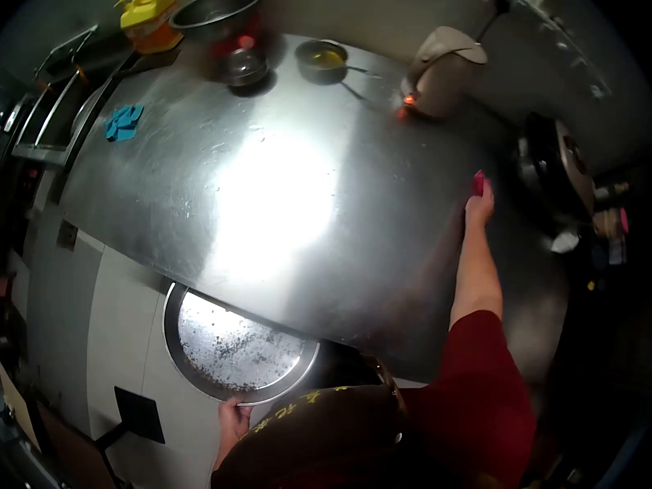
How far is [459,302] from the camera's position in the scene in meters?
0.376

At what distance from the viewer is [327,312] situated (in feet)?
1.620

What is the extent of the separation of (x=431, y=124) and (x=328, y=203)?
407 millimetres

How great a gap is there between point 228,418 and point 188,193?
517 millimetres

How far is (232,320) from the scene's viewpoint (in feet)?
1.925

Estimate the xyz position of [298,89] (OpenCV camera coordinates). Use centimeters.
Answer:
(-6.3, -40.5, 55.9)

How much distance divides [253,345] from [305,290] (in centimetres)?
23.1

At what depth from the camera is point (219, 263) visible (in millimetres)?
489

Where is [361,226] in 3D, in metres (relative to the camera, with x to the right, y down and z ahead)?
(0.075, -0.038, 0.519)

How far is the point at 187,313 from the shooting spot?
55.4 cm

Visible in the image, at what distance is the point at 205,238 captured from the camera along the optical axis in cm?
49.0

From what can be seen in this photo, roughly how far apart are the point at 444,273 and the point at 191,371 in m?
0.659

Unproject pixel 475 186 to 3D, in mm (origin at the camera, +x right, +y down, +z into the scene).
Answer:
(378, -147, 537)

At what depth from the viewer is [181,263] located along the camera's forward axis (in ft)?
1.571

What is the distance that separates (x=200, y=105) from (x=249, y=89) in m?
0.137

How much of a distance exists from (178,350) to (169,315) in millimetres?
92

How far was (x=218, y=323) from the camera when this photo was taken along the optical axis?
0.574 m

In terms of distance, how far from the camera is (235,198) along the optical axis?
50.3cm
